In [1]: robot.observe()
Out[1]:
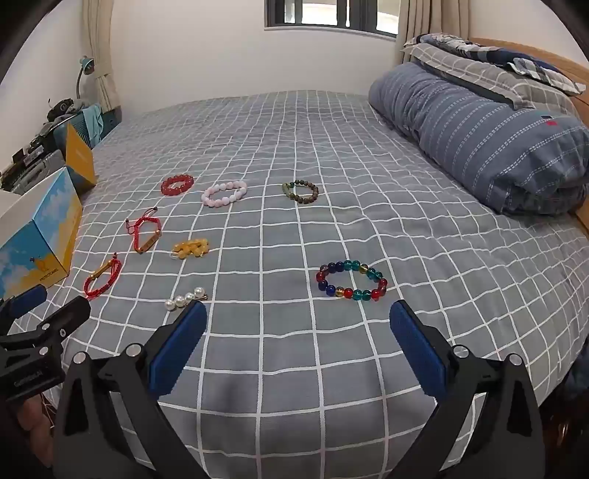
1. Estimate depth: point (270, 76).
94.4 cm
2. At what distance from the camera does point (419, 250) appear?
26.3 cm
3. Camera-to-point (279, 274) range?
23.9 cm
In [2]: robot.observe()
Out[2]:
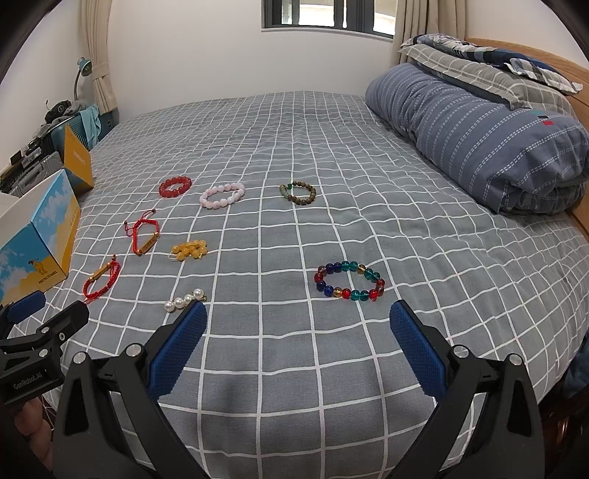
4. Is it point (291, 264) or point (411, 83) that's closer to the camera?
point (291, 264)
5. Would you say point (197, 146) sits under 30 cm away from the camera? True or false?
false
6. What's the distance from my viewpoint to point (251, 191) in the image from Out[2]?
36.8 cm
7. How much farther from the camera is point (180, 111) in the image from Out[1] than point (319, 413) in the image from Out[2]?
76.5 cm
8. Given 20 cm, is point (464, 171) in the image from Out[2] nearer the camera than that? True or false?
false
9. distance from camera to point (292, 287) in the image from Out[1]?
22.9 cm
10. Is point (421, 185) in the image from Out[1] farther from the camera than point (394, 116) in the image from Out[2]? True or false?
false
